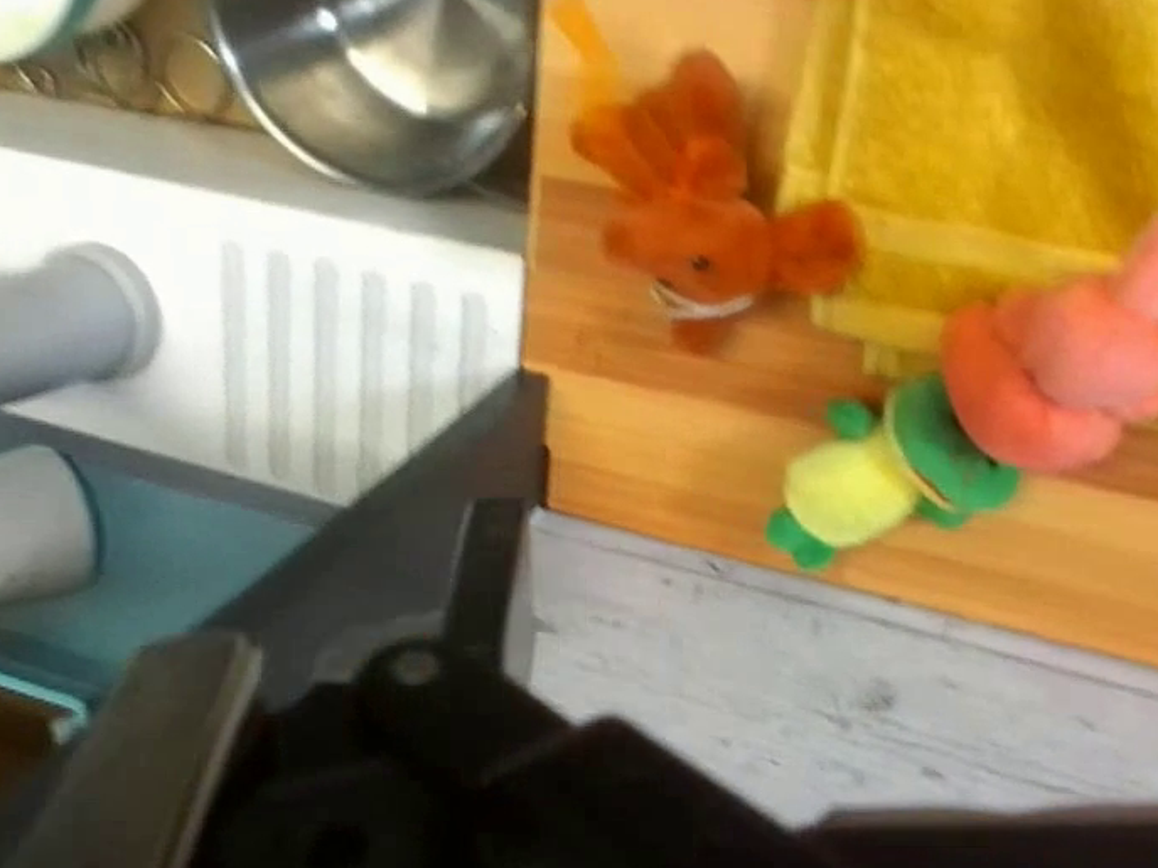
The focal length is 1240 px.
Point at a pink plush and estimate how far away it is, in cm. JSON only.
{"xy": [1066, 354], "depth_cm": 30.2}
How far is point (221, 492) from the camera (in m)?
0.425
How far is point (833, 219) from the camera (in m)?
0.332
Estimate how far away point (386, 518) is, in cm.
30.9
